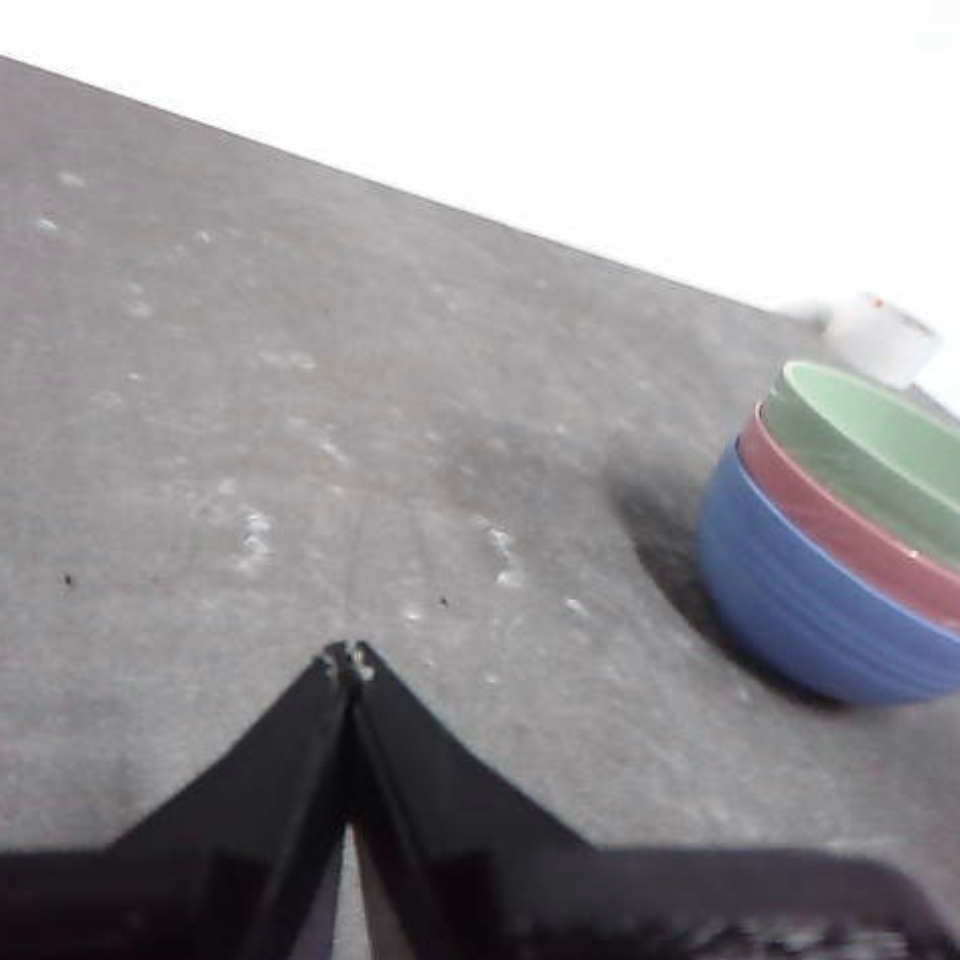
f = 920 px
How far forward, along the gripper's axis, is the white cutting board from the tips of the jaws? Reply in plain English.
I don't see a white cutting board.
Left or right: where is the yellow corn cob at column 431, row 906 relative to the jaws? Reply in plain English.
The camera can't see the yellow corn cob from here.
Am I, at my fingertips, closer than 20 centimetres to the red bowl at column 849, row 531? Yes or no?
no
From the fingertips, how far forward (along the gripper axis) is the green bowl? Reply in plain English.
Ignoring sideways offset, the green bowl is ahead of the fingertips along the gripper's pointing direction by 32.5 centimetres.
